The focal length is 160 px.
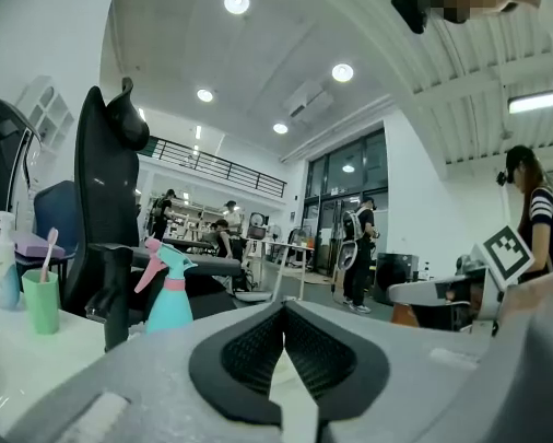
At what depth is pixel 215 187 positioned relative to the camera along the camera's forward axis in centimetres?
545.6

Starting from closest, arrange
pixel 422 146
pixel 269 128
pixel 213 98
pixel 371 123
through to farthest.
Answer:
pixel 422 146 < pixel 371 123 < pixel 213 98 < pixel 269 128

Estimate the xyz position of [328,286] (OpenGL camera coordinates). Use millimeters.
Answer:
(1132, -1426, -3387)

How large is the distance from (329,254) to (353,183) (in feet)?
7.287

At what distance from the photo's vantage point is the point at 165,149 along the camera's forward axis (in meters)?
4.774

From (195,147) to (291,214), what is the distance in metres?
4.368

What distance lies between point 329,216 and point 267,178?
2973 mm

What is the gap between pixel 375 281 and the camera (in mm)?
2485

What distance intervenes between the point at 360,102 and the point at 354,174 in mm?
2198

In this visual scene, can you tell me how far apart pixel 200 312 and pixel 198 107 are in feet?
21.429

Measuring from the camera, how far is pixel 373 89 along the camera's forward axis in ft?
11.229

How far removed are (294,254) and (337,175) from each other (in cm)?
306.8

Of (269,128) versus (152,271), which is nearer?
(152,271)

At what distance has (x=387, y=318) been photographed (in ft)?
5.316

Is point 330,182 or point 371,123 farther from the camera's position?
point 330,182

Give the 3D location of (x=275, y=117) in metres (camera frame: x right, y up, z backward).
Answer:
(-0.046, 3.600, -5.160)

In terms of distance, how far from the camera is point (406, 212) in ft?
9.425

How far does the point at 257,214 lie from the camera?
9.211 feet

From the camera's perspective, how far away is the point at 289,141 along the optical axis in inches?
244.28

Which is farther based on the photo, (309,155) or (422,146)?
(309,155)

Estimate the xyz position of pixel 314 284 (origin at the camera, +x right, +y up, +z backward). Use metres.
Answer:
(0.802, -1.370, -3.361)

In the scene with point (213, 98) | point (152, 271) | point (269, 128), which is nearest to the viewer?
point (152, 271)

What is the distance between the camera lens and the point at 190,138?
519.5cm
